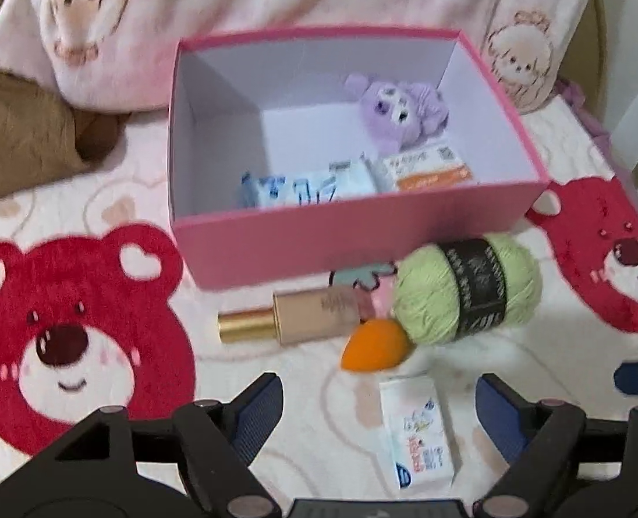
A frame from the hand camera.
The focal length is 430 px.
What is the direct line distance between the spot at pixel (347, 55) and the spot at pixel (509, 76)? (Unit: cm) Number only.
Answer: 19.8
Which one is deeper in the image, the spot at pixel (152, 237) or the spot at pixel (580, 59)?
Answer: spot at pixel (580, 59)
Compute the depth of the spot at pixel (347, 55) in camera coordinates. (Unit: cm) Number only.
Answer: 40.1
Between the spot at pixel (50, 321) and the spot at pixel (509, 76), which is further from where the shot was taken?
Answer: spot at pixel (509, 76)
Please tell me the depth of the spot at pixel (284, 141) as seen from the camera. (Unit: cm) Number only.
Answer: 43.5
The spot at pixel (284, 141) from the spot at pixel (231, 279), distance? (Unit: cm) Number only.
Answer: 16.8
